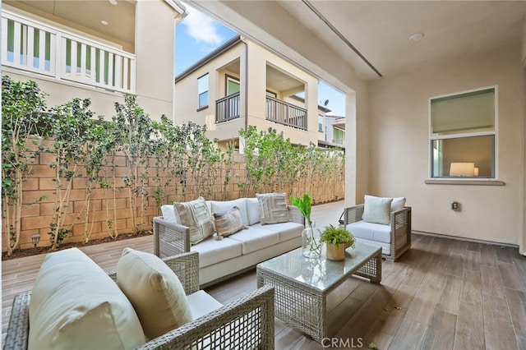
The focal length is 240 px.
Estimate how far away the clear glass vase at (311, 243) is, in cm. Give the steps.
Endpoints: (313, 222), (313, 259)
Physical span ≈ 36.5 cm
Span in pixels = 259 − 222 = 37 px
Distance from the camera = focal length × physical span ÷ span in pixels = 240 × 36.5 ÷ 37 = 236.8 cm
